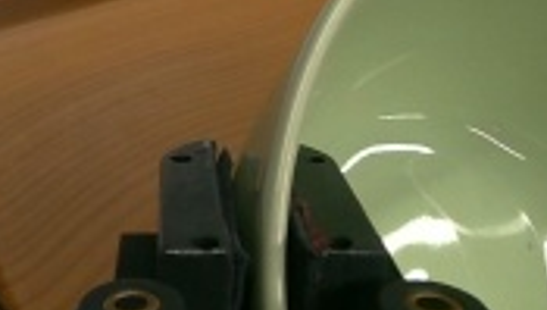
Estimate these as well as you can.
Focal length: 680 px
- From the camera, how far is point (320, 180)?
[A] 0.049m
[B] 0.025m
[C] 0.099m
- C
- From the camera, how far is point (173, 261)?
[A] 0.046m
[B] 0.027m
[C] 0.078m
- C
- From the camera, how far is point (107, 273)?
[A] 0.196m
[B] 0.330m
- A
- From the camera, how far is point (520, 280)?
[A] 0.185m
[B] 0.383m
- A
